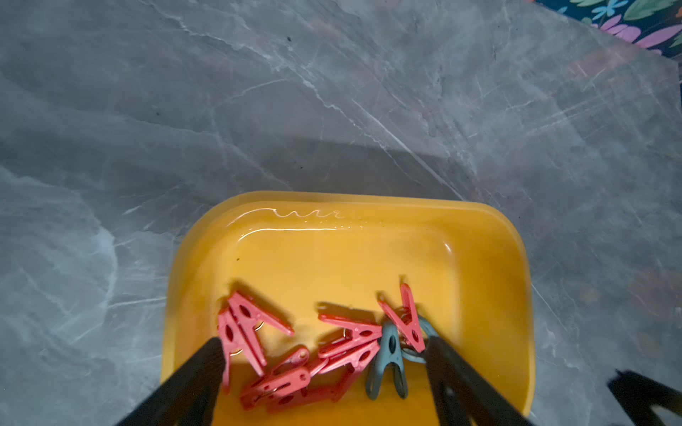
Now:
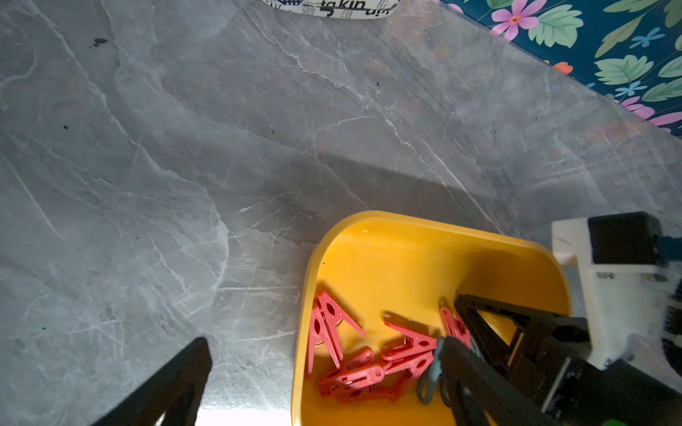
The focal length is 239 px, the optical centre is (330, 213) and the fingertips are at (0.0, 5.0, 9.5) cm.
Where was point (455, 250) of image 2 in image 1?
[394, 224]
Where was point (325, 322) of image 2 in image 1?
[240, 327]
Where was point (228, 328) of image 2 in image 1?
[126, 349]
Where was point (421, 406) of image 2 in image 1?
[369, 401]
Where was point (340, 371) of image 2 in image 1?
[264, 378]
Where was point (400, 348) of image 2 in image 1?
[340, 341]
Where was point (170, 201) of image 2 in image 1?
[33, 213]
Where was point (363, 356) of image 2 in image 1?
[297, 356]
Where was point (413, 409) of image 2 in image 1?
[361, 406]
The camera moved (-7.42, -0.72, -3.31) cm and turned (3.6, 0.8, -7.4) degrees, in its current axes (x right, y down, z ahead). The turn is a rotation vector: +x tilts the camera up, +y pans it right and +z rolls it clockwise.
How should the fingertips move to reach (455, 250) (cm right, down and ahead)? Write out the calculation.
Same point in image 1: (394, 224)
Lens distortion: small
Corrected for the turn = (394, 224) rotated by (-3.6, -0.8, 7.4) degrees = (388, 247)
Parallax in x = 388 - 455 = -67 px
Pixels from centre = 388 - 330 = 58 px
Depth = (focal length · move right - pixels from centre · move ahead) / parallax = (239 · (-7.42) - 58 · (-3.31)) / (-67) = (-1773.38 - (-191.98)) / (-67) = -1581.4 / (-67) = 23.6 cm
Right of the camera ≈ 12.4 cm
Down from the camera ≈ 3.4 cm
From the fingertips = (right, down, depth) - fingertips = (12.4, 3.4, 23.6) - (0.0, 5.0, 9.5) = (12.4, -1.6, 14.1) cm
Is that point where the fingertips would close? no
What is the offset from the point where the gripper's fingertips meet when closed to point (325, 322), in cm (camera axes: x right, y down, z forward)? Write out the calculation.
Same point in image 1: (240, 327)
Lens distortion: small
Corrected for the turn = (240, 327) rotated by (-3.6, -0.8, 7.4) degrees = (218, 333)
Parallax in x = 218 - 325 = -107 px
Pixels from centre = 218 - 330 = -112 px
Depth = (focal length · move right - pixels from centre · move ahead) / parallax = (239 · (-7.42) - (-112) · (-3.31)) / (-107) = (-1773.38 - 370.72) / (-107) = -2144.1 / (-107) = 20.0 cm
Right of the camera ≈ -0.4 cm
Down from the camera ≈ 8.5 cm
From the fingertips = (right, down, depth) - fingertips = (-0.4, 8.5, 20.0) - (0.0, 5.0, 9.5) = (-0.4, 3.5, 10.5) cm
Is that point where the fingertips would close? no
